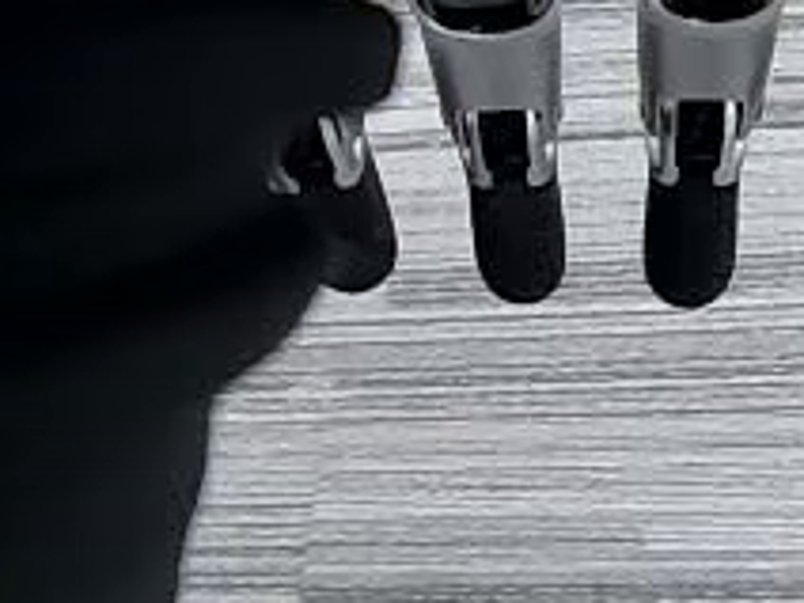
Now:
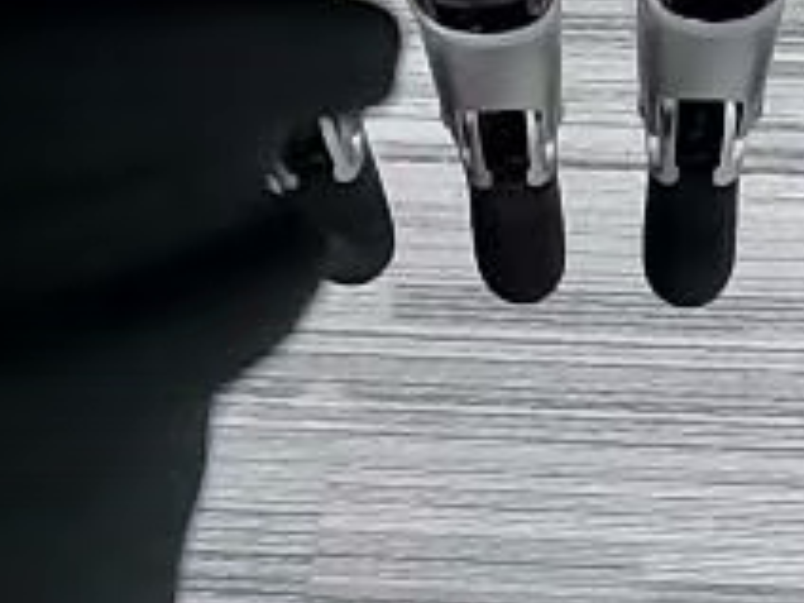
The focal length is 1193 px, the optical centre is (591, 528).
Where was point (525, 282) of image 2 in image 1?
on the gripper
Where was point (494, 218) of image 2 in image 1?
on the gripper
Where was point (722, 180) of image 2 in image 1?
on the gripper
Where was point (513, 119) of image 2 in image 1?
on the gripper
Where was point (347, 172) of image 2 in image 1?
on the gripper
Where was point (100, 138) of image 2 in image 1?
on the gripper
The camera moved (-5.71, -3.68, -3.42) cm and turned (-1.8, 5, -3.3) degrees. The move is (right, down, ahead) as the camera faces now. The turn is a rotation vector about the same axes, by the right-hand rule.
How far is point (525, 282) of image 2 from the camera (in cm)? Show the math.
In image 1: it moves with the camera, so can't triangulate
Depth by eye: about 20.5 cm
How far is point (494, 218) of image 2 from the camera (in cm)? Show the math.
In image 1: it moves with the camera, so can't triangulate
Depth by eye: about 18.3 cm
